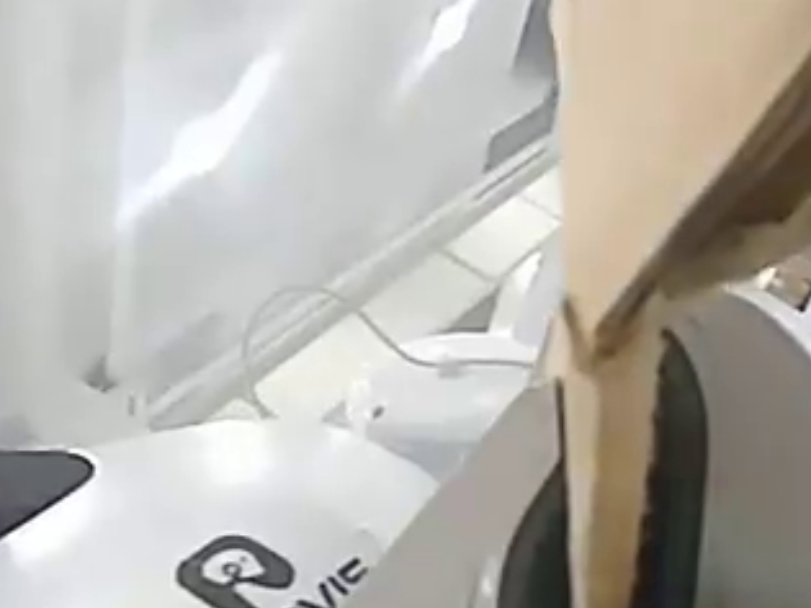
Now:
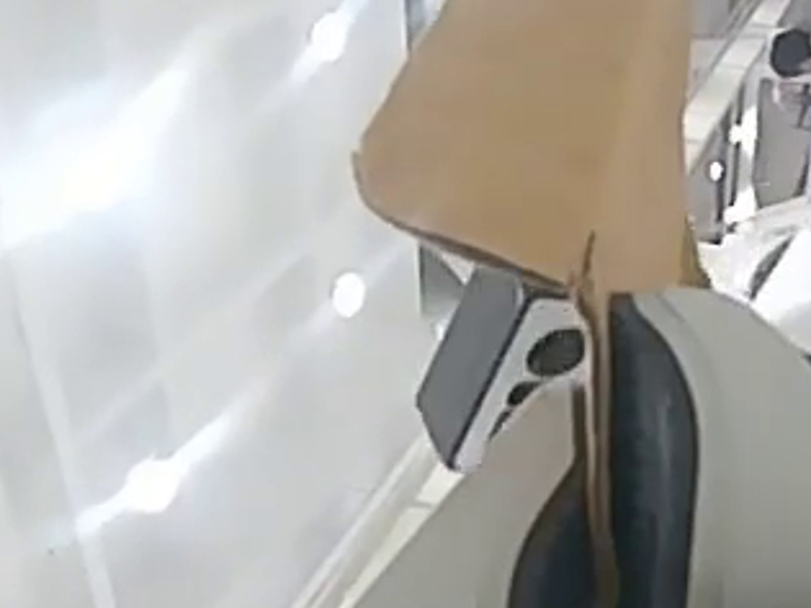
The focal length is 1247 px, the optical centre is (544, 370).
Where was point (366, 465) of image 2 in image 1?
[410, 198]
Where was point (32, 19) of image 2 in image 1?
out of view
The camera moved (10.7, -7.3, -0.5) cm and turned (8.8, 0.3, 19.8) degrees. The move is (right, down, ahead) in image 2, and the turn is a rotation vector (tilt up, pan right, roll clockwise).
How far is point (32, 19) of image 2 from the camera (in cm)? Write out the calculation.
In image 1: out of view, so can't triangulate
Estimated depth ≈ 454.7 cm
